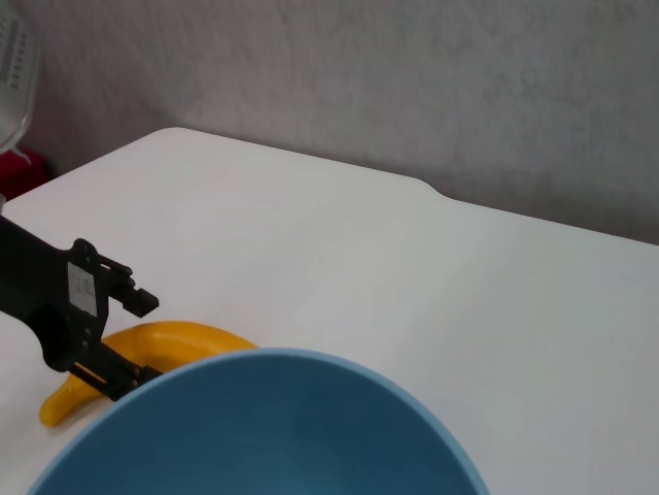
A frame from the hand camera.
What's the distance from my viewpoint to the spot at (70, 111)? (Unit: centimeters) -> 105.6 centimeters
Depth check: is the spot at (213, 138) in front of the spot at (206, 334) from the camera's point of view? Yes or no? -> no
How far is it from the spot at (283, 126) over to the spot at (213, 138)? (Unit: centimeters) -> 10.7 centimeters
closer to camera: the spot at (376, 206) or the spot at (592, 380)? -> the spot at (592, 380)
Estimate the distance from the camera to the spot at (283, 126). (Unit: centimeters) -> 75.5 centimeters
